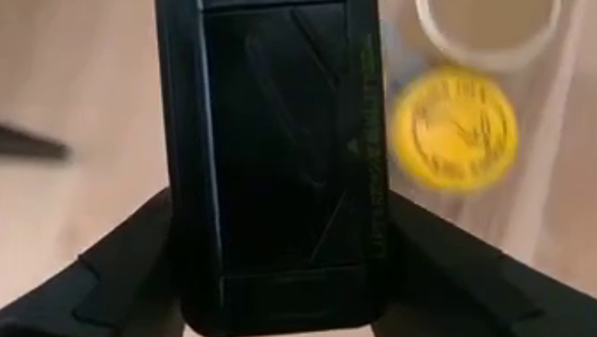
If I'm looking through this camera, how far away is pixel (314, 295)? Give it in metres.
0.085 m

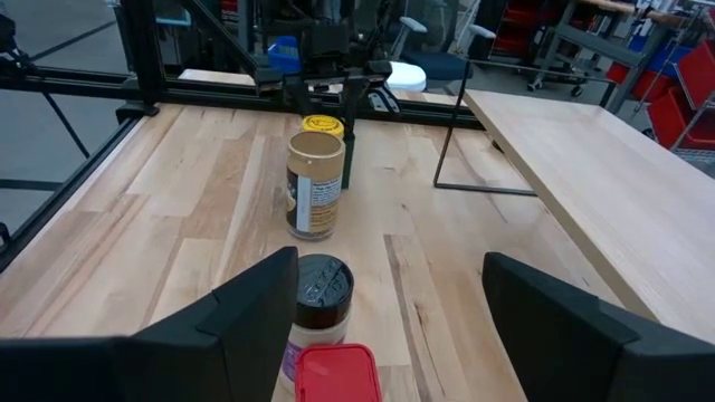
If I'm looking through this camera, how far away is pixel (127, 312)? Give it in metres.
0.311 m

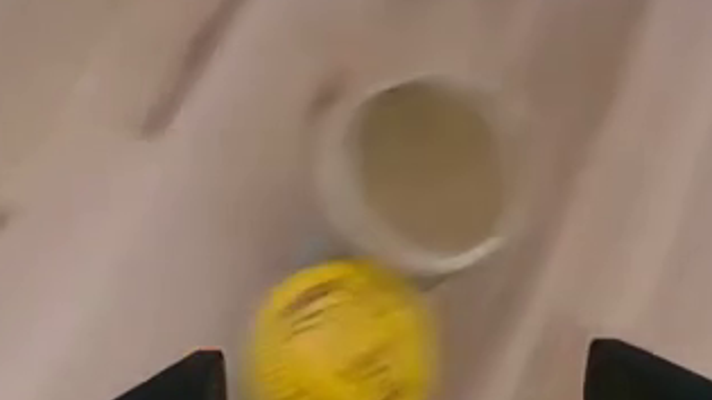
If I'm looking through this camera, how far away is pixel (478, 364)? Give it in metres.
0.304 m

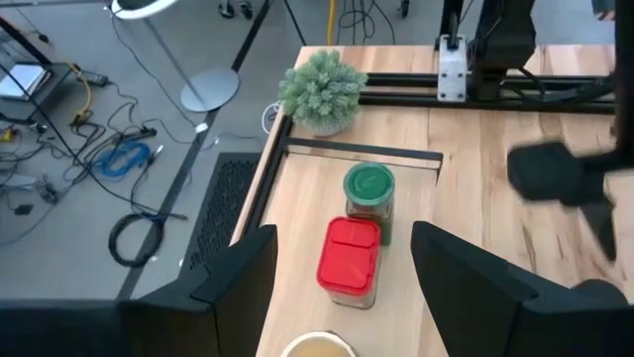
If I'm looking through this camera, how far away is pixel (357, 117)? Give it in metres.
0.647 m

